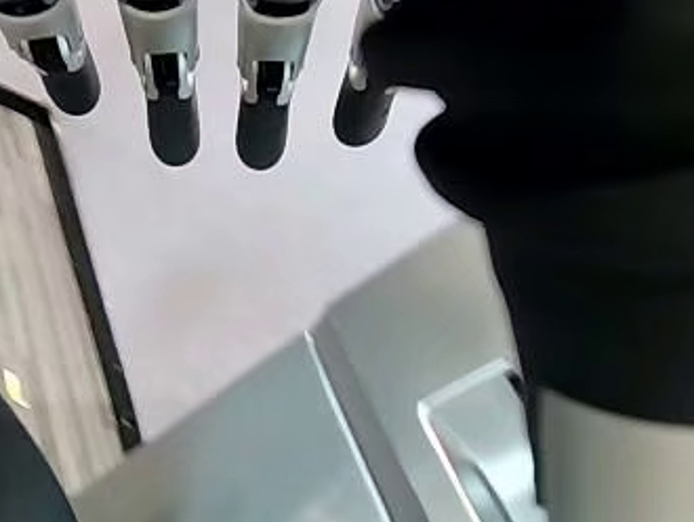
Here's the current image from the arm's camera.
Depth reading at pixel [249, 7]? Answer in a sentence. The camera is 129 mm from pixel [249, 7].
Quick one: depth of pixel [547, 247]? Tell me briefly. Approximately 72 mm.
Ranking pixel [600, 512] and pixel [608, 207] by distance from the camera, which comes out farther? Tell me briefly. Farther: pixel [600, 512]
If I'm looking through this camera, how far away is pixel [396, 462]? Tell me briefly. Approximately 249 mm.
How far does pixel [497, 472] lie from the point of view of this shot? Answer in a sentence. I'd estimate 231 mm.
